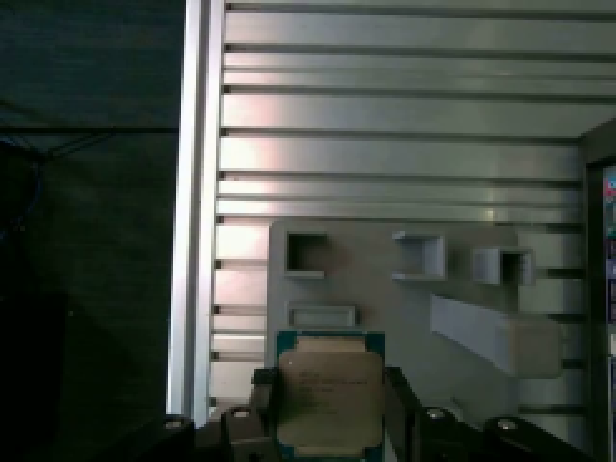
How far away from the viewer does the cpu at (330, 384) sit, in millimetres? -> About 152 millimeters
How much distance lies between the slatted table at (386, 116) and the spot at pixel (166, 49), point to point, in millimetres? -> About 1151 millimeters
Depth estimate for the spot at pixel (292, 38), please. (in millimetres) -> About 351 millimeters
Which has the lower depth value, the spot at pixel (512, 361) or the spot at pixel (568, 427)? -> The spot at pixel (512, 361)
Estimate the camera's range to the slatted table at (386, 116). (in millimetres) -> About 346 millimeters
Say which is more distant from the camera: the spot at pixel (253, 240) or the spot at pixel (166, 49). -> The spot at pixel (166, 49)
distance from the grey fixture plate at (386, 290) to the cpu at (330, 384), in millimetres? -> About 187 millimeters
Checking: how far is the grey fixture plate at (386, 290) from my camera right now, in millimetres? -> About 329 millimeters
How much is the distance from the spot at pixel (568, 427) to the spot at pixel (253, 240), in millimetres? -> About 319 millimeters
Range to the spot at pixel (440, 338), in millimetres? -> About 327 millimeters
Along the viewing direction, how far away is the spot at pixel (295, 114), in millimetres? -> About 346 millimeters
